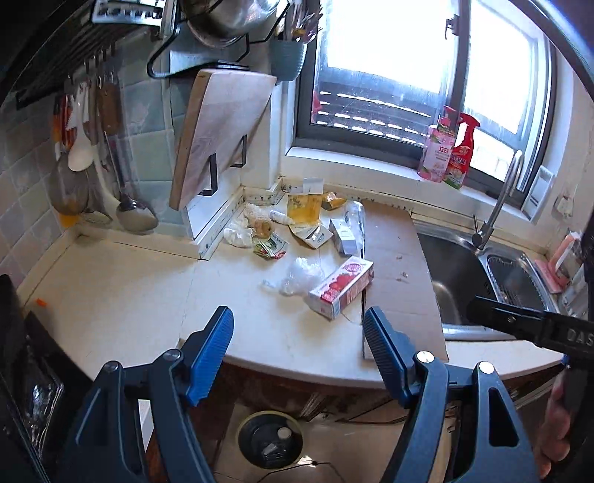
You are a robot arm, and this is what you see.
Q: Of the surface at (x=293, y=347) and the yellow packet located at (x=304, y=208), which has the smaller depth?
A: The surface at (x=293, y=347)
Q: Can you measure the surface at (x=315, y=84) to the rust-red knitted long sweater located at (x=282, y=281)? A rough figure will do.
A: Not in frame
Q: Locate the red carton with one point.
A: (x=342, y=288)
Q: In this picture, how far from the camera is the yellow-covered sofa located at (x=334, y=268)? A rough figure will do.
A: Yellow-covered sofa not found
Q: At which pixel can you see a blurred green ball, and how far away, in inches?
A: No blurred green ball in view
